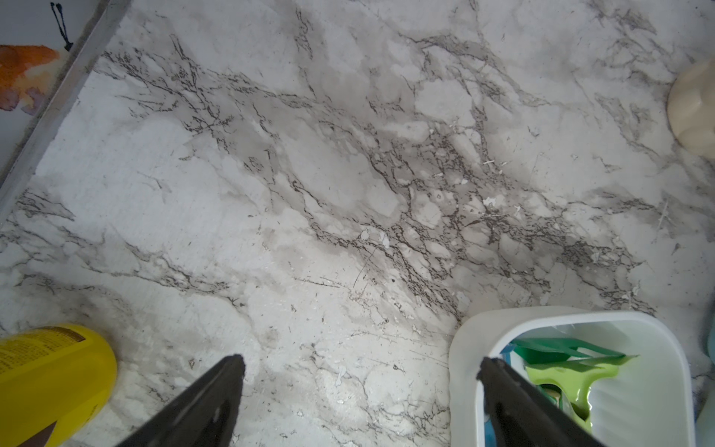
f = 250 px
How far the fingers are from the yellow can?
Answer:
Looks like 193 mm.
